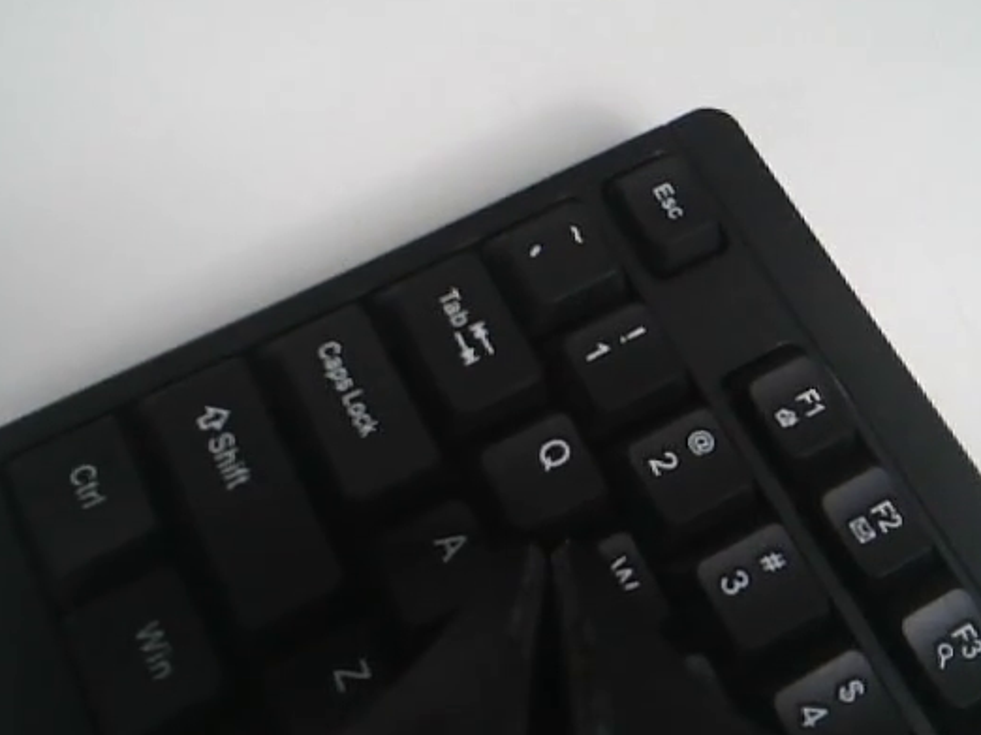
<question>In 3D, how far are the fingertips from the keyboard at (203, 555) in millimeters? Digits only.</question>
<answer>49</answer>
